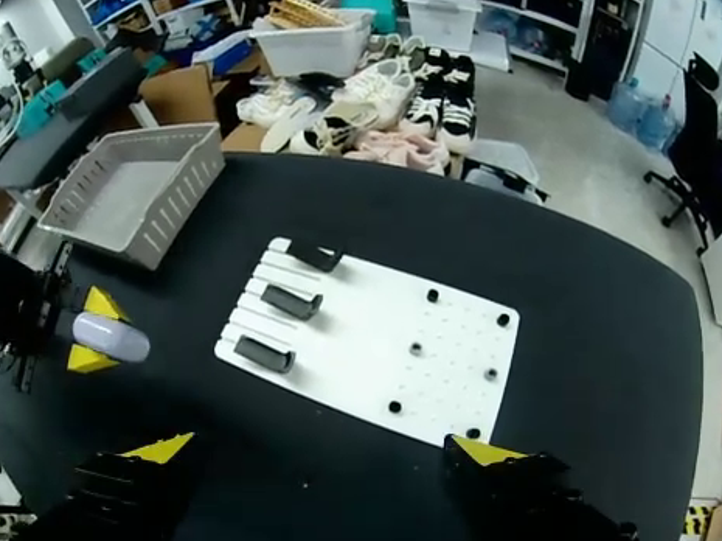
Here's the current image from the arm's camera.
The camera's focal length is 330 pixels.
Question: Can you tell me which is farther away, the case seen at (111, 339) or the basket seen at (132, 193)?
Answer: The basket

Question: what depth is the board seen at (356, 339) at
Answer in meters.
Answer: 0.326 m

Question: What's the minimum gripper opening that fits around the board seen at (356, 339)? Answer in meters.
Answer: 0.158 m

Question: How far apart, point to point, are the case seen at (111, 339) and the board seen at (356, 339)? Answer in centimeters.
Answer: 22.5 cm

